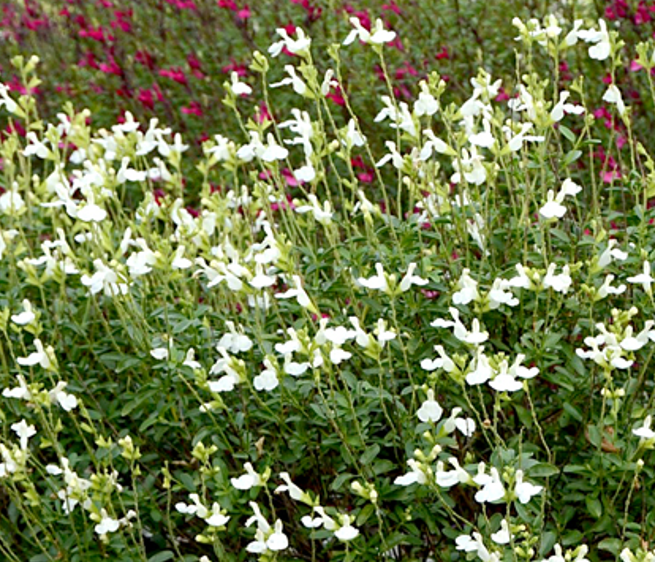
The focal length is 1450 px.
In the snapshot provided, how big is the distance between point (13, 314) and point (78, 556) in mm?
627

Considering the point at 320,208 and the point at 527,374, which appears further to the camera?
the point at 320,208

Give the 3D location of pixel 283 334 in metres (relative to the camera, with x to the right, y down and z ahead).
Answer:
(-0.10, 0.12, 3.24)

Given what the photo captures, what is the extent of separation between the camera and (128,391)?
3288 millimetres

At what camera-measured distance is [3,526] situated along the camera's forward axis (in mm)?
3400

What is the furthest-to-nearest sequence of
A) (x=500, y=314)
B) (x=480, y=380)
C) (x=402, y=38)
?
(x=402, y=38), (x=500, y=314), (x=480, y=380)

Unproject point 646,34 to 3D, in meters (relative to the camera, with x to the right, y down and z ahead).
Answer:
(1.15, -0.89, 5.25)

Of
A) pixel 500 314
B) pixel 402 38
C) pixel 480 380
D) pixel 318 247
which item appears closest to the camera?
pixel 480 380

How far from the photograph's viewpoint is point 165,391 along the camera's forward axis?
317 centimetres

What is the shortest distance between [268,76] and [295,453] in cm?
328

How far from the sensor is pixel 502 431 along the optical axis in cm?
315

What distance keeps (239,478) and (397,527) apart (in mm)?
382

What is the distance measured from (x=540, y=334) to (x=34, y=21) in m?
4.27

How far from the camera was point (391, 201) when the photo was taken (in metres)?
5.08

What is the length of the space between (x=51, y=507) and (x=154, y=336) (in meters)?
0.44

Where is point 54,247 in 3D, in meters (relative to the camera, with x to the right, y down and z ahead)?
(-0.70, -0.08, 3.72)

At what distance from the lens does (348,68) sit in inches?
219

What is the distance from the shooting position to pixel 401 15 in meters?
5.71

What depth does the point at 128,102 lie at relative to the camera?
6329 mm

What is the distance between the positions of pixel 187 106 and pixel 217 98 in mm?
136

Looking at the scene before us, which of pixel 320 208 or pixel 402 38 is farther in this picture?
pixel 402 38

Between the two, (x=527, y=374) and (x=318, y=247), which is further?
(x=318, y=247)

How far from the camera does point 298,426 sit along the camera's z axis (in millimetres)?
3026
